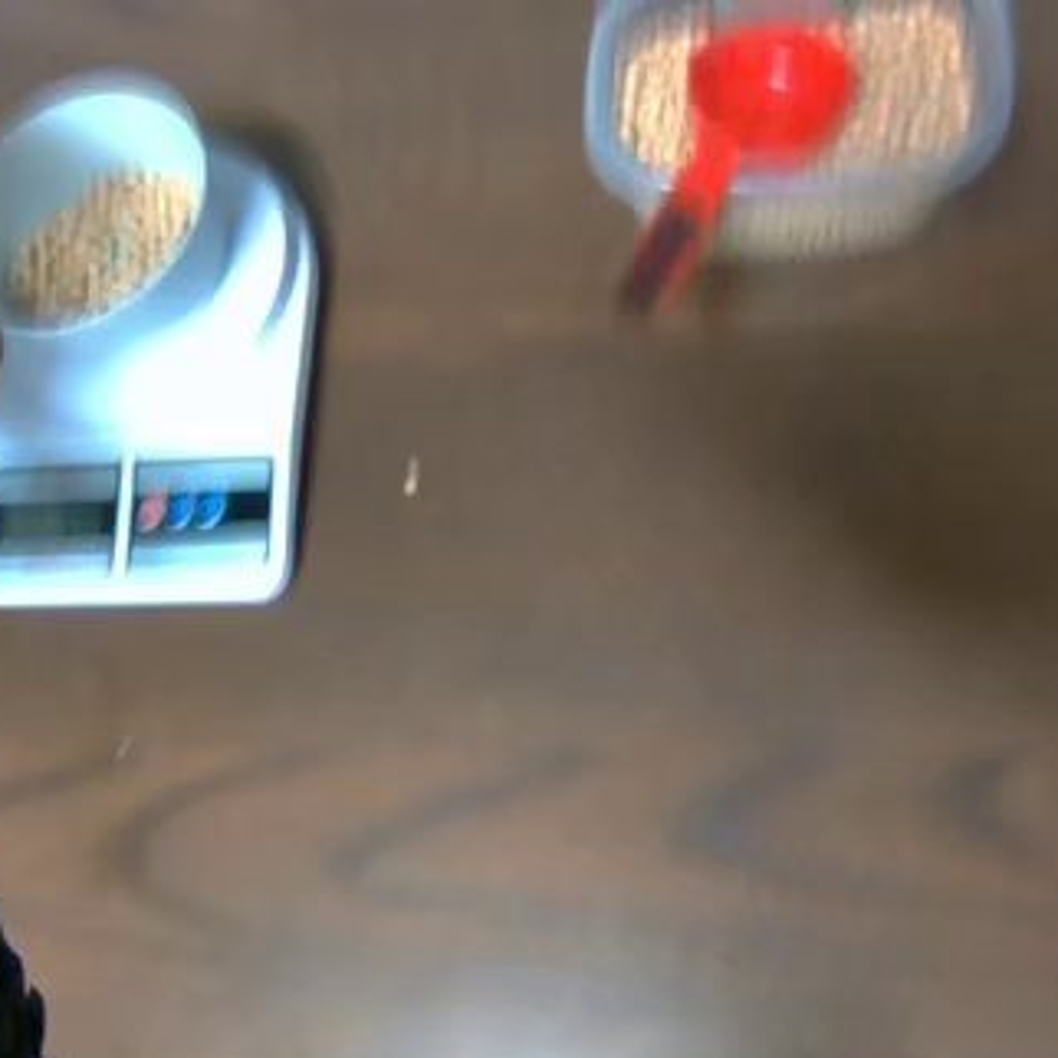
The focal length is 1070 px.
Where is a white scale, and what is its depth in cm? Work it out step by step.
Position in the image: (139, 481)
Opposite edges: (133, 77), (133, 602)
Apparent span = 602 - 77 = 525 px
Real span ≈ 22.5 cm
Depth = focal length · real span / apparent span = 1070 · 22.5 / 525 = 45.9 cm
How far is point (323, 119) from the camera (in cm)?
54.1
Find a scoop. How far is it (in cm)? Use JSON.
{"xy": [773, 80], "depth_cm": 41.9}
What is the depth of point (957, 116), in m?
0.41
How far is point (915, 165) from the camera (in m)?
0.39
